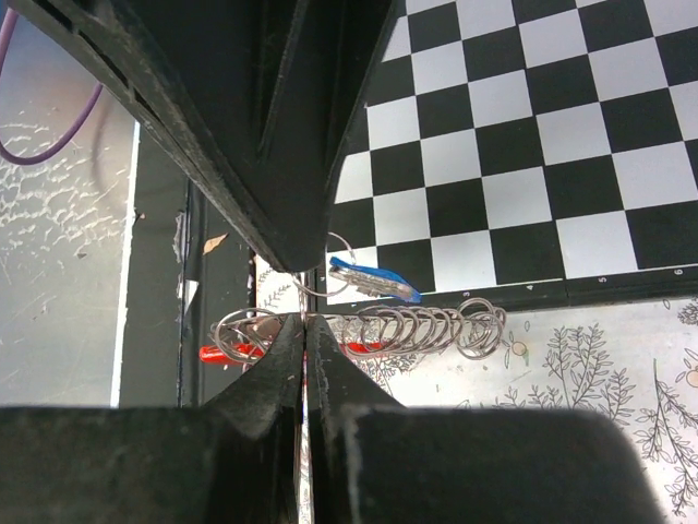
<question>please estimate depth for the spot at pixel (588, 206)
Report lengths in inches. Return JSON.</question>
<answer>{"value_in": 11.2}</answer>
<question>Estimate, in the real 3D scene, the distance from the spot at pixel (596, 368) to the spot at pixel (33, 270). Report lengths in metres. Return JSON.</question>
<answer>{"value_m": 0.479}</answer>
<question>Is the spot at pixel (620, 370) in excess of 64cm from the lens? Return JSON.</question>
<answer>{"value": false}</answer>
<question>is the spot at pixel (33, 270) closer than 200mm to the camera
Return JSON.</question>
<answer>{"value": false}</answer>
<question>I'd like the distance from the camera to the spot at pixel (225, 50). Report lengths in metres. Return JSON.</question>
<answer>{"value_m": 0.089}</answer>
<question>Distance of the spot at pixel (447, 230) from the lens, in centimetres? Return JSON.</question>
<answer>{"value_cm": 30.6}</answer>
